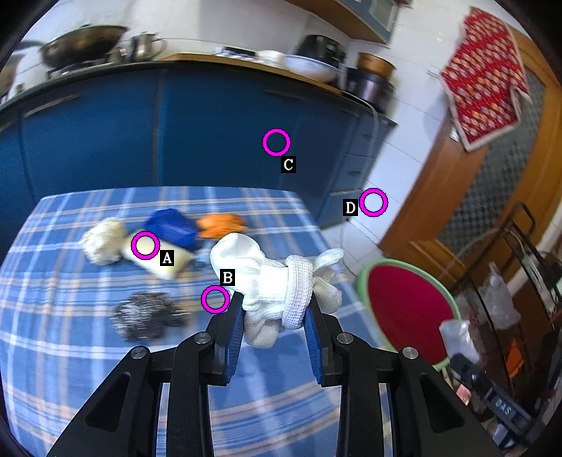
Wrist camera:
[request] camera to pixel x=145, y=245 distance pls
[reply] about 21.9 centimeters
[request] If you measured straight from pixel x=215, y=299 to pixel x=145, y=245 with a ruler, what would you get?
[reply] about 10.3 centimeters
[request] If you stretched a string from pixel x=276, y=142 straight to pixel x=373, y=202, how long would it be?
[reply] about 91.2 centimeters
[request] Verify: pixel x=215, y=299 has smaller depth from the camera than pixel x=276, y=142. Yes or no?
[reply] yes
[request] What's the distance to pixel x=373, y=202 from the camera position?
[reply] about 132.7 centimeters
